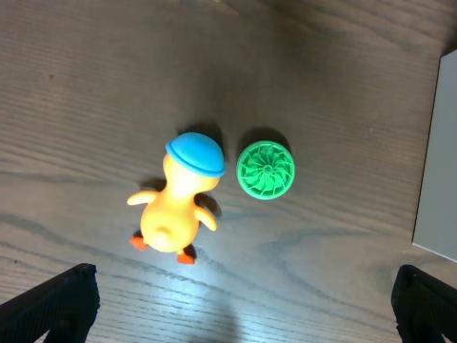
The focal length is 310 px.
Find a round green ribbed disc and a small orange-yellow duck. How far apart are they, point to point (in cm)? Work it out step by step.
Round green ribbed disc: at (265, 163), depth ≈ 27.0 cm
Small orange-yellow duck: at (193, 161), depth ≈ 24.7 cm
Difference across the image ≈ 5.9 cm
Depth difference = 27.0 − 24.7 = 2.3 cm
Distance = √(difference across the image² + depth difference²) = √(5.9² + 2.3²) = 6.3 cm
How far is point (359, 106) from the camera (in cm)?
29.9
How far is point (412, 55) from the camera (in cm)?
30.1
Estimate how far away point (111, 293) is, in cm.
29.3
